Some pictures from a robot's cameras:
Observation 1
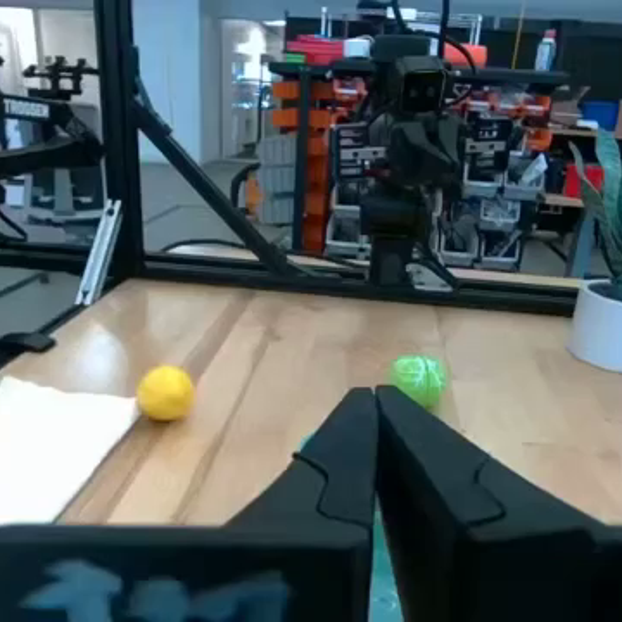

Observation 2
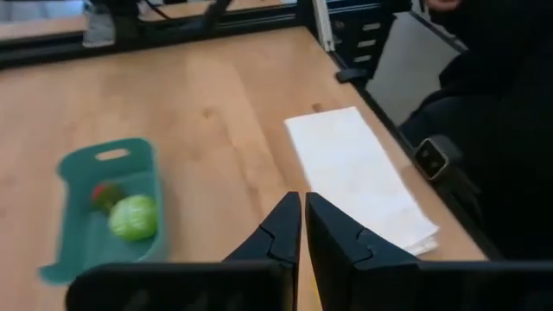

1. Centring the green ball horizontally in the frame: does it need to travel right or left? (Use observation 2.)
Right
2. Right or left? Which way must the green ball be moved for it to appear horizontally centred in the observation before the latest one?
Left
